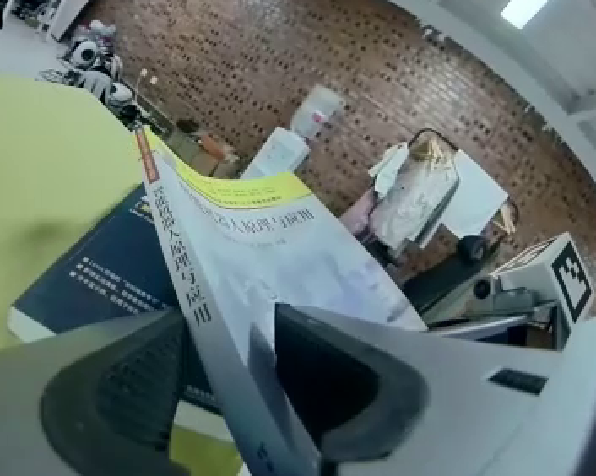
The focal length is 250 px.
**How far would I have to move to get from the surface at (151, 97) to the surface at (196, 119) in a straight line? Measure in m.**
Approximately 0.770 m.

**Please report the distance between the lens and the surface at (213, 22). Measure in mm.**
Approximately 2097 mm.

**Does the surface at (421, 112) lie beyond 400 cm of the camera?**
Nope.

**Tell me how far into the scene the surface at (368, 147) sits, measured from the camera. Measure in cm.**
Approximately 223.0 cm.

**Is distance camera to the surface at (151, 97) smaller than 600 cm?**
Yep.

